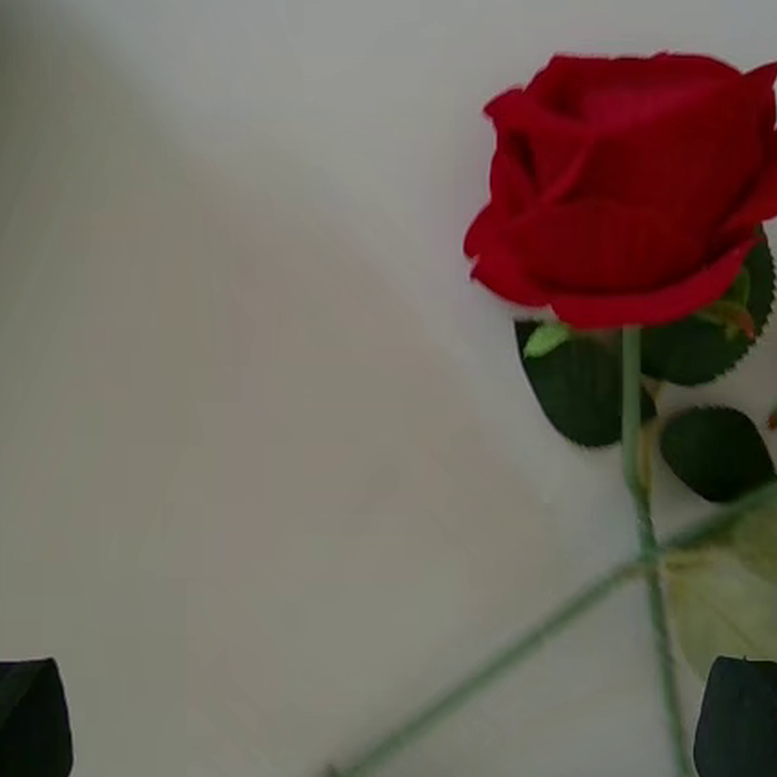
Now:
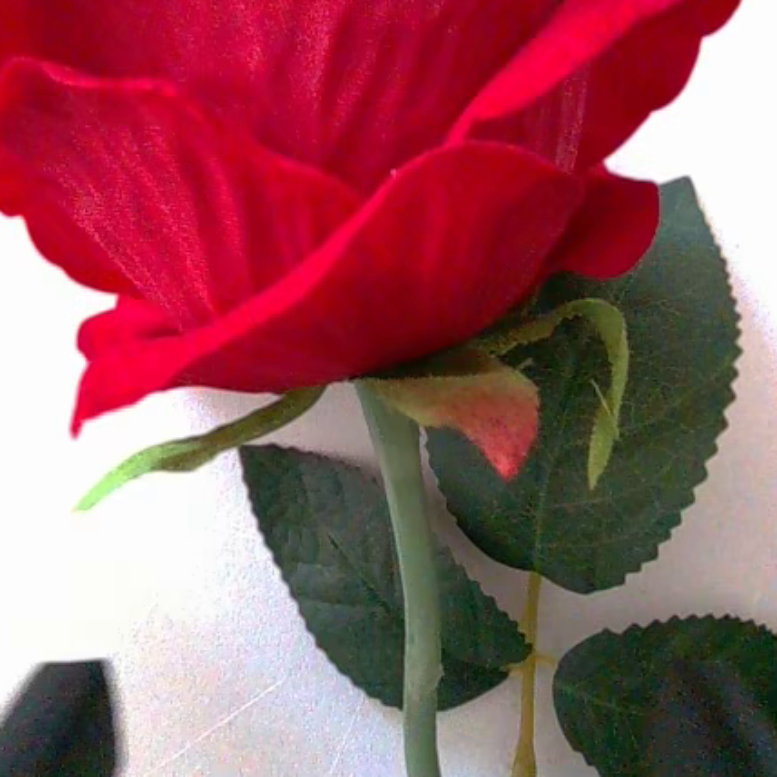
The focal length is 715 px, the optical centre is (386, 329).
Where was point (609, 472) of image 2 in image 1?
[700, 331]
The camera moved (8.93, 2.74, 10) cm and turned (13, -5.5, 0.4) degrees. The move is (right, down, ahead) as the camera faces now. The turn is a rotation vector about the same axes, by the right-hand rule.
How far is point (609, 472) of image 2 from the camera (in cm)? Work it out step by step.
In image 1: (700, 331)
Lens distortion: small
With the camera's turn undone = (700, 331) rotated by (-13, 5.5, -0.4) degrees = (797, 498)
Disparity in x = 797 − 609 = 188 px
Pixels from centre = 797 − 386 = 411 px
Depth = (focal length × move right − pixels from centre × move ahead) / disparity = (715 × 8.93 − 411 × 10) / 188 = (6384.95 − 4110) / 188 = 2274.95 / 188 = 12.1 cm
